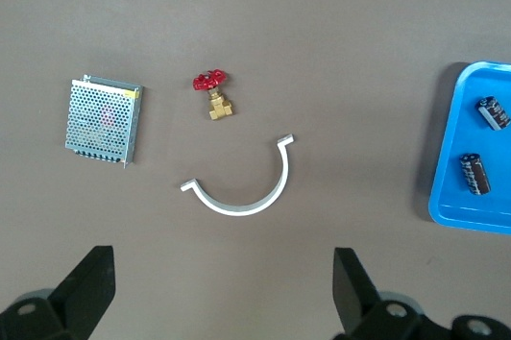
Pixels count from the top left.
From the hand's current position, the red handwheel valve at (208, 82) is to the left.
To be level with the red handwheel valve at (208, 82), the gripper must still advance 39.8 cm.
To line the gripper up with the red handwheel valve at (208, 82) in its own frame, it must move 9.4 cm up.
